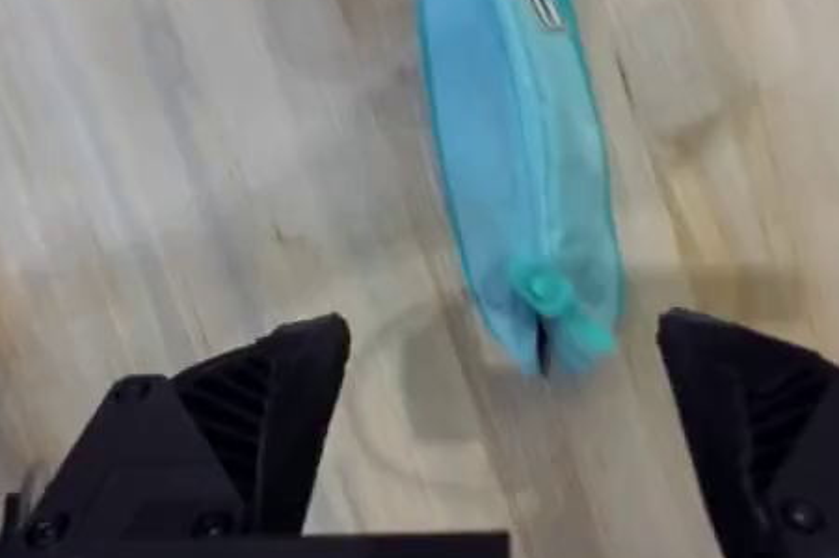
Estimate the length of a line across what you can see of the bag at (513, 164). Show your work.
Actual size ≈ 8.2 cm
Opposite edges: (444, 178), (602, 146)
Size in the image = √((602 - 444)² + (178 - 146)²) = 161 px
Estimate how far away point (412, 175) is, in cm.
38.1
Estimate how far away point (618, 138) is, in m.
0.372
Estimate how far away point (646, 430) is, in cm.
38.6
